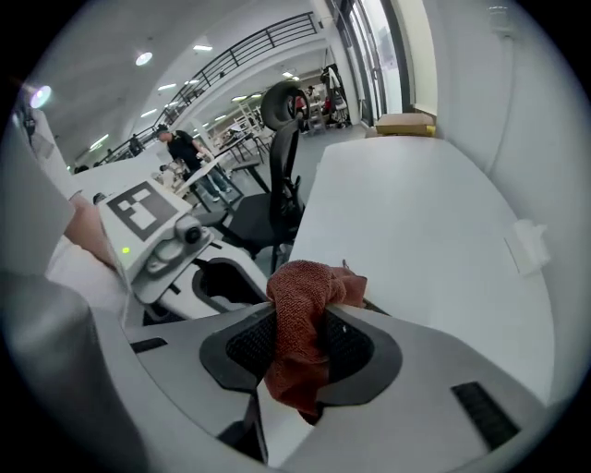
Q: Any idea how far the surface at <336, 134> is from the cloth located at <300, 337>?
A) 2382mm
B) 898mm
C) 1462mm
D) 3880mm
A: D
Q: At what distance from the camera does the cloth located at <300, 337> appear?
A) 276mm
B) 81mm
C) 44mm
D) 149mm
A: B
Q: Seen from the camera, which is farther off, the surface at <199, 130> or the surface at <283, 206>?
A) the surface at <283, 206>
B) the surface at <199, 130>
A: B
